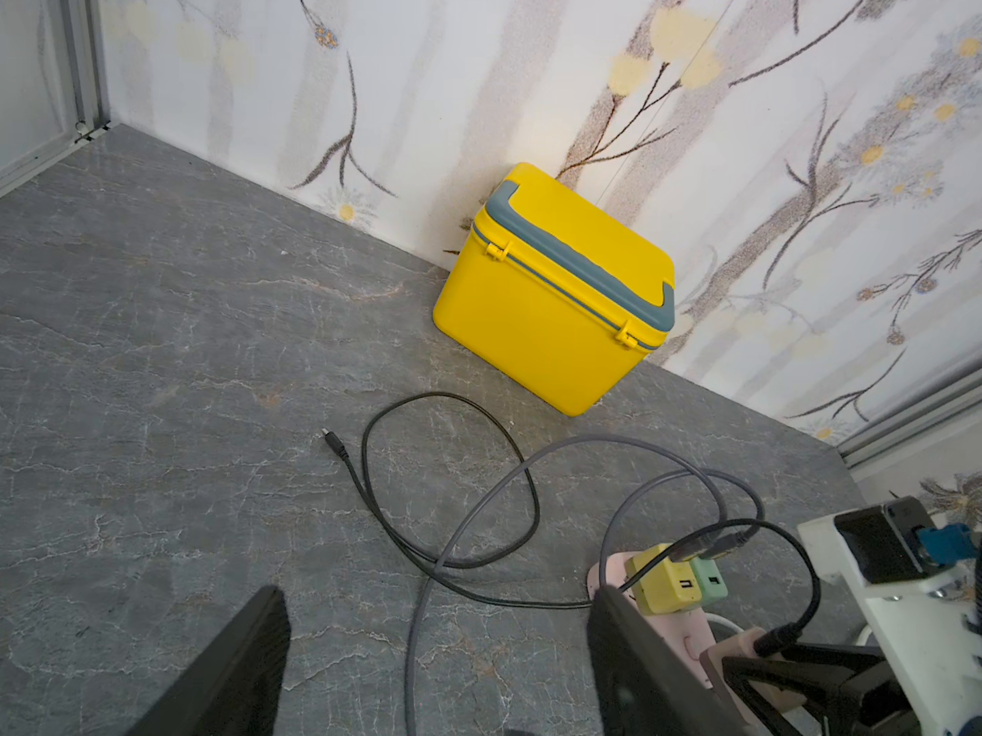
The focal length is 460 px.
lateral correction for the yellow adapter at pixel (669, 587) (m; use signs: + is right)	0.179
axial distance tip to the yellow adapter at pixel (669, 587) (m)	0.171
